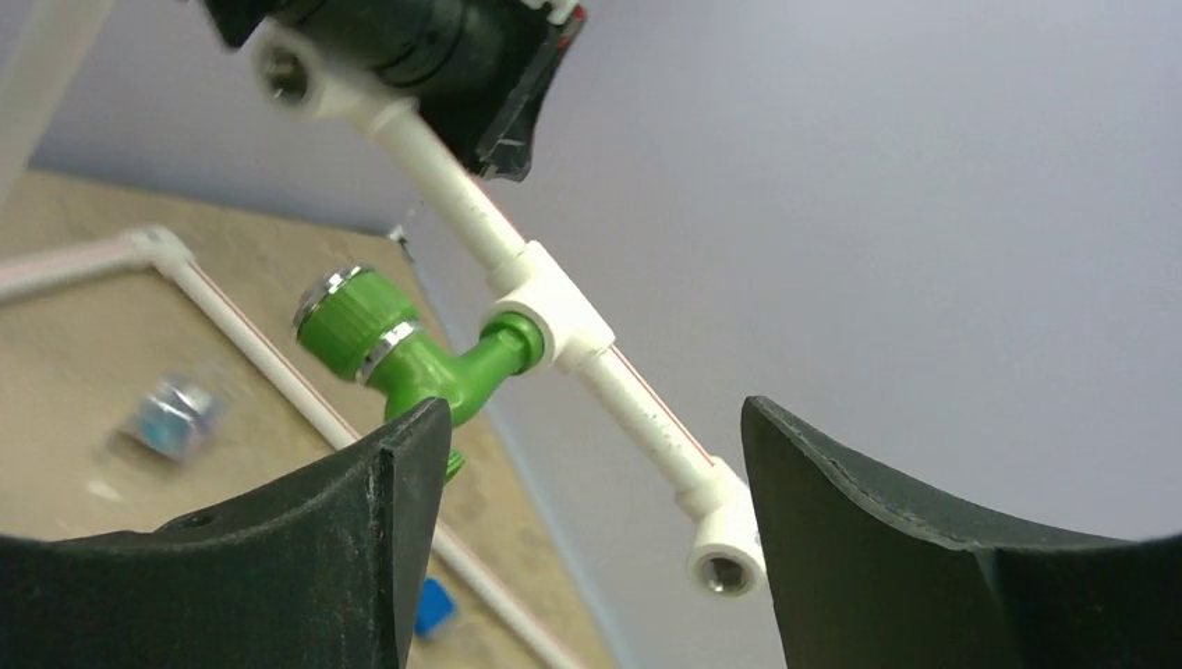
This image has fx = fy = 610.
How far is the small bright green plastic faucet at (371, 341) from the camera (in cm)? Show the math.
True size: about 7.8 cm
Endpoints: (296, 318), (502, 382)
Apparent size = sqrt((502 - 296)^2 + (382 - 318)^2) = 216 px
Depth = focal length * true size / apparent size = 610 * 7.8 / 216 = 22.0 cm
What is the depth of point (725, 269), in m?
0.697
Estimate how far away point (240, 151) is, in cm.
68.1
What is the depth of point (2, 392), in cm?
43.2
